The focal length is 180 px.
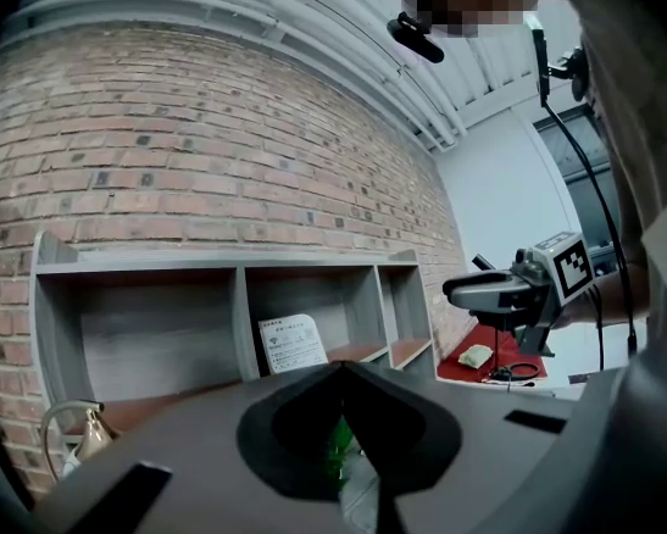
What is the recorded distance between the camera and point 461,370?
72.5cm

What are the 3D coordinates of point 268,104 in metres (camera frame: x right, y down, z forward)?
(-0.245, -0.614, 0.540)

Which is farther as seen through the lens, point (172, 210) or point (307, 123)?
point (307, 123)

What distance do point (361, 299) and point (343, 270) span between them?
3.96 inches

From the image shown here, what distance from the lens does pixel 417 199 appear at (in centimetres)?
113.4

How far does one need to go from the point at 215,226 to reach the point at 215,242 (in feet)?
0.126

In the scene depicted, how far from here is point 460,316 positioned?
4.019ft

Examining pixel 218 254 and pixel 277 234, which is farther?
pixel 277 234

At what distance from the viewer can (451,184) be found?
5.848 feet

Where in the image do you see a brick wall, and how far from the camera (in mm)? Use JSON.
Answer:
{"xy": [190, 140], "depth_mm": 358}

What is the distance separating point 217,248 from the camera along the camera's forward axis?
0.370 m

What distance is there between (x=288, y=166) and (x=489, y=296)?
0.605 m

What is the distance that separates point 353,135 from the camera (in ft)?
2.723

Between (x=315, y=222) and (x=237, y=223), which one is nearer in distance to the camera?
(x=237, y=223)

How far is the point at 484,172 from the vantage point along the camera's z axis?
151.6 cm

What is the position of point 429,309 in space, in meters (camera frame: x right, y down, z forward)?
(0.518, 0.226, 0.904)

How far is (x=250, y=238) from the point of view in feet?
1.384

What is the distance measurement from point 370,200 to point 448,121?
1862 millimetres
